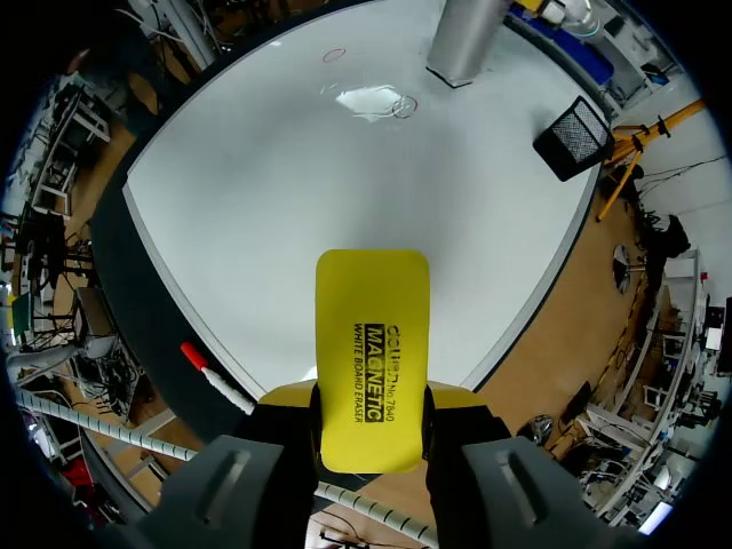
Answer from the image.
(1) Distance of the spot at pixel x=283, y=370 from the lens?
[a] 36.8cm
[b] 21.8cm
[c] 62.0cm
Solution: [b]
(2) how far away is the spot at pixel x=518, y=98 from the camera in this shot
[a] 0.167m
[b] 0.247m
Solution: [b]
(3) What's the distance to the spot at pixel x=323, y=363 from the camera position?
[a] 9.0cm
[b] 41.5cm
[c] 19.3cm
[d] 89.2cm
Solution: [a]
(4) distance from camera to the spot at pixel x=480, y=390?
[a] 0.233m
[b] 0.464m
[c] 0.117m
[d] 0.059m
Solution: [a]
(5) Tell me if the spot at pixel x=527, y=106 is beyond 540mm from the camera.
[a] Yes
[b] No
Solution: [b]
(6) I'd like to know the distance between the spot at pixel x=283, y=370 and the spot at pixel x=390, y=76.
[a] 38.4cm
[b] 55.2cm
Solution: [a]
